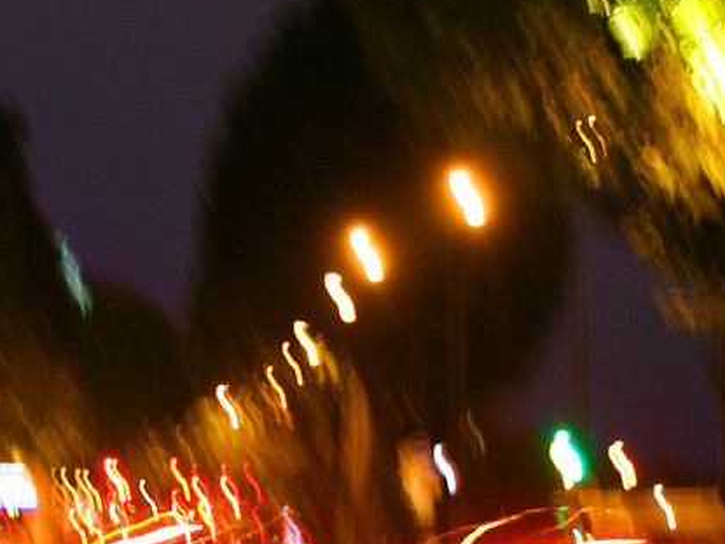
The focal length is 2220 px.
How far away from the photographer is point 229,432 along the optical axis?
2775 inches

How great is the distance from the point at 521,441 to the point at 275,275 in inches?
578

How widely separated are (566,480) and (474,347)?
16.3 metres

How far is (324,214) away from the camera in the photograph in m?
48.9

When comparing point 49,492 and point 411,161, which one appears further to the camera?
point 49,492

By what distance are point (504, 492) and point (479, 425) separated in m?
2.84

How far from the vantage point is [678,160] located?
21.6 metres

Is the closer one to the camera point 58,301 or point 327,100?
point 327,100

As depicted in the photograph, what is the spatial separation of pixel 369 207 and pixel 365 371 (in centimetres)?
370

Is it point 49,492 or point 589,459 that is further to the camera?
point 49,492

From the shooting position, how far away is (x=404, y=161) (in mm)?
47312

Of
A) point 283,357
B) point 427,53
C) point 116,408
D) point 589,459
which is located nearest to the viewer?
point 427,53

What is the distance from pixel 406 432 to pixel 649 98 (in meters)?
30.8

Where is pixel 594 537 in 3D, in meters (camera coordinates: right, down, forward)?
(2.47, 2.82, 23.63)

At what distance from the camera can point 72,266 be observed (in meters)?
67.5

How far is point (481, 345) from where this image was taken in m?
51.4

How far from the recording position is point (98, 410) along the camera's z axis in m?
63.2

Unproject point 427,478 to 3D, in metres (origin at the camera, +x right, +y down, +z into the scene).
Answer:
(1.38, 4.39, 47.34)

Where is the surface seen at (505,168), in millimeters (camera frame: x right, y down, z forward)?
(1643, -1182, 25624)

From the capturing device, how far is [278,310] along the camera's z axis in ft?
167

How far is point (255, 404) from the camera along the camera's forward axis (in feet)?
208

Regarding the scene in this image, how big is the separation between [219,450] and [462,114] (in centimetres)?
5012

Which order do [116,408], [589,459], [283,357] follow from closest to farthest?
1. [589,459]
2. [283,357]
3. [116,408]
